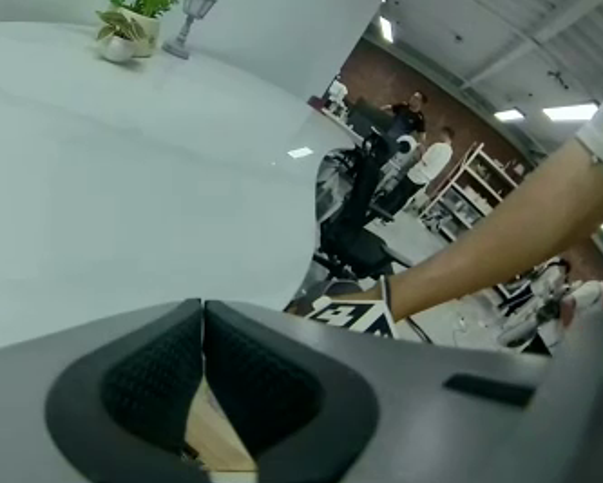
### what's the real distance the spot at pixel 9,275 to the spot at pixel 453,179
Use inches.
I get 255.8 in.

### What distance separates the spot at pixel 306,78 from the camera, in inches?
Close to 61.6 in.

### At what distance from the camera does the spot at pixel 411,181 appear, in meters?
About 3.717 m.

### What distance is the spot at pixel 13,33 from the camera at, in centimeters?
It's roughly 16.0 cm from the lens.

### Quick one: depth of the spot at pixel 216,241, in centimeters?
That's 20.8 cm.

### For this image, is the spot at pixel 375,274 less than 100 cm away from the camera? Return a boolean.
false

